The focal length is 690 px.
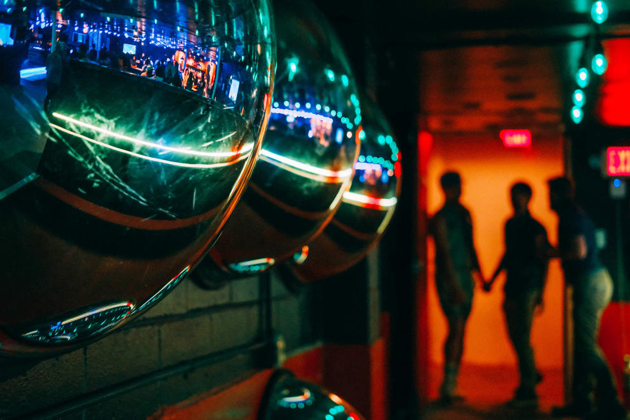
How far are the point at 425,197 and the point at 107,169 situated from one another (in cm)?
652

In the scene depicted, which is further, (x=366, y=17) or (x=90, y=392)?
(x=366, y=17)

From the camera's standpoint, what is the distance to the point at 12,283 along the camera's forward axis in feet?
1.09

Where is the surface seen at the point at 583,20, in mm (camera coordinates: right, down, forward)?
(875, -618, 2254)

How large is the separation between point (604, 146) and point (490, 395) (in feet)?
9.03

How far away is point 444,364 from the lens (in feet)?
17.1

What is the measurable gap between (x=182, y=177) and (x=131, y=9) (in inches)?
3.6

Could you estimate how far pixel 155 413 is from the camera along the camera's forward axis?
3.37 feet

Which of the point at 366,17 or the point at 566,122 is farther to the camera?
the point at 566,122

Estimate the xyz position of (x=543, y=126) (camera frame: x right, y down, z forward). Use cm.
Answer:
(220, -80, 668)

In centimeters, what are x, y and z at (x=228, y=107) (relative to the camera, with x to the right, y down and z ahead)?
(-5, -6, 41)

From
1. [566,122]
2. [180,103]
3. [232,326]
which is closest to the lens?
[180,103]

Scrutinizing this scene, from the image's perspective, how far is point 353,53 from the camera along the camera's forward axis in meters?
2.53

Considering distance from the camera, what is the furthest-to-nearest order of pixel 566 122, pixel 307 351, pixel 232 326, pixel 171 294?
pixel 566 122 > pixel 307 351 > pixel 232 326 > pixel 171 294

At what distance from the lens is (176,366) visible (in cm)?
138

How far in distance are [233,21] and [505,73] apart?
3.23 metres

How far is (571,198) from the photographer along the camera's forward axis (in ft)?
14.9

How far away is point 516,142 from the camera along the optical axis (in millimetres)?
6777

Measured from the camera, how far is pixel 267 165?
2.25 ft

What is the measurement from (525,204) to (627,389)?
1.39m

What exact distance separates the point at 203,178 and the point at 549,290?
742cm

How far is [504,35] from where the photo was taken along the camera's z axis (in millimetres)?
2428

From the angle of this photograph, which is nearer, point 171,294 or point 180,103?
point 180,103
